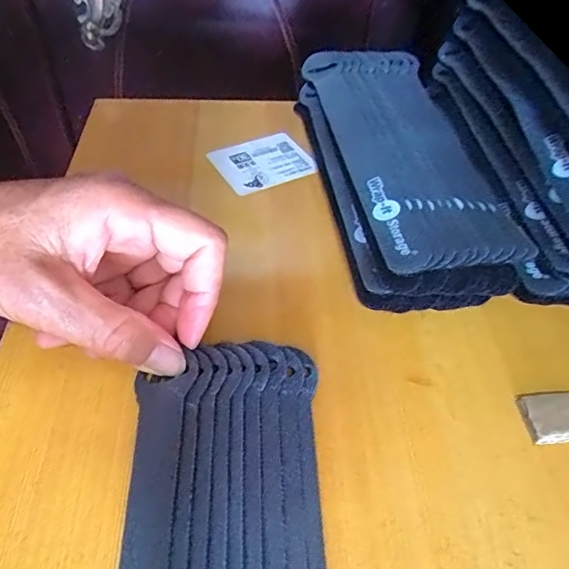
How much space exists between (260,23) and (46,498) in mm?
436

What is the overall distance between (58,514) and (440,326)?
173 mm

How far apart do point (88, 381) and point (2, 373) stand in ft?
0.118

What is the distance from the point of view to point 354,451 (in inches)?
7.56

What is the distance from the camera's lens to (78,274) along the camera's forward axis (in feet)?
0.615

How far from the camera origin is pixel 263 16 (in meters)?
0.460

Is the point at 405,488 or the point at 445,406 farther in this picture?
the point at 445,406

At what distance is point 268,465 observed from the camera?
179 mm

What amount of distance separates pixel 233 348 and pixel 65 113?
0.390 m

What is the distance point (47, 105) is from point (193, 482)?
441mm

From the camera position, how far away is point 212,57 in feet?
1.543

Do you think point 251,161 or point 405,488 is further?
point 251,161

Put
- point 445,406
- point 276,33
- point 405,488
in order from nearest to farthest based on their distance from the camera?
point 405,488, point 445,406, point 276,33

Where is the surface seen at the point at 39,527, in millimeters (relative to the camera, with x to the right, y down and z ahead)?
(-83, 82, 169)

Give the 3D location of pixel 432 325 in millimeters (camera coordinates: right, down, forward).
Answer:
(70, 19, 236)

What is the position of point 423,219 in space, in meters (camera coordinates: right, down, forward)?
(0.066, -0.031, 0.237)

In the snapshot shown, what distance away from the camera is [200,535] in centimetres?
16.1

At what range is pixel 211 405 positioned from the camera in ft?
0.629

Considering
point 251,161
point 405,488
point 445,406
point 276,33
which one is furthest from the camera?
point 276,33

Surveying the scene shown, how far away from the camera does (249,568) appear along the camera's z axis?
0.157 metres

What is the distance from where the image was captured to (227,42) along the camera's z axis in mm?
471

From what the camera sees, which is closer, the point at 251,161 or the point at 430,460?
the point at 430,460

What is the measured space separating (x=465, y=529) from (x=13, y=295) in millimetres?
176
